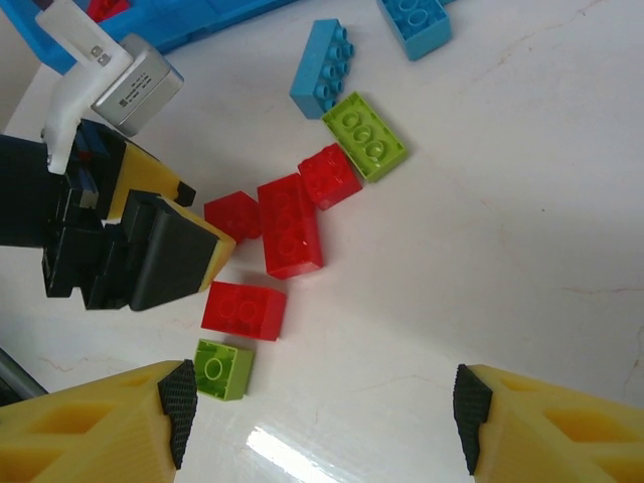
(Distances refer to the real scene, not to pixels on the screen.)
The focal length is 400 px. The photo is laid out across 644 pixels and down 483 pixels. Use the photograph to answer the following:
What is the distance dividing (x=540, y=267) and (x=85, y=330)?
34.6 centimetres

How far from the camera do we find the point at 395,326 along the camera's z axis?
23.1cm

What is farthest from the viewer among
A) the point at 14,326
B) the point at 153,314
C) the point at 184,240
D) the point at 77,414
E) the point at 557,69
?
the point at 14,326

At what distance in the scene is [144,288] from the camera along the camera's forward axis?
204mm

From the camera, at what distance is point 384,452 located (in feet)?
0.700

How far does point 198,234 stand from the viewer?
0.683 feet

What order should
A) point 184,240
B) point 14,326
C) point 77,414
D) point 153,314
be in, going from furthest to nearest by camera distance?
point 14,326, point 153,314, point 184,240, point 77,414

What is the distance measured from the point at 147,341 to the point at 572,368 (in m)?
0.278

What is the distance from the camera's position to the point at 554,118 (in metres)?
0.229

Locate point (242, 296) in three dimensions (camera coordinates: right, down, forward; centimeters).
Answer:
(-5.0, 3.5, 25.3)

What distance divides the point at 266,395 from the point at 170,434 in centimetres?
17.9

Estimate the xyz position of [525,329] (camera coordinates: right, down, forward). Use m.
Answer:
(0.107, 0.046, 0.204)

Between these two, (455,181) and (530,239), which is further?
(455,181)

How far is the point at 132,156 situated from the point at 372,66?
0.601 feet

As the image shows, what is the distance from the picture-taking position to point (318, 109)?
0.281 m

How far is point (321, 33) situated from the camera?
281mm

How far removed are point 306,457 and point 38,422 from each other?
19.4 centimetres

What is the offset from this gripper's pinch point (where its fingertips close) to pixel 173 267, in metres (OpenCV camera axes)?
(-0.079, -0.020, 0.114)

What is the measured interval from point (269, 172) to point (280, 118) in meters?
0.048

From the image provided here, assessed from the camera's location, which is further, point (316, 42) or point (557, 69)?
point (316, 42)

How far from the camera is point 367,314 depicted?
23.9 centimetres

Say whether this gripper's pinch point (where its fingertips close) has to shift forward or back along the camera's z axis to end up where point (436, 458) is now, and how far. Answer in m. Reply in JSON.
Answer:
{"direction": "forward", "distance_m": 0.109}

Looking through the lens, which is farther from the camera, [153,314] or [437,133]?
[153,314]

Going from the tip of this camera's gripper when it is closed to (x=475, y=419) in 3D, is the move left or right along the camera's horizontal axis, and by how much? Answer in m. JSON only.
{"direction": "right", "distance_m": 0.031}

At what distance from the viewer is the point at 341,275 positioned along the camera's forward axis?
254 millimetres

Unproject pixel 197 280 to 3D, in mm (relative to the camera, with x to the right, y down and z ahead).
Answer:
(-69, 22, 223)

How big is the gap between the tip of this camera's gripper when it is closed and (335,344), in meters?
0.151
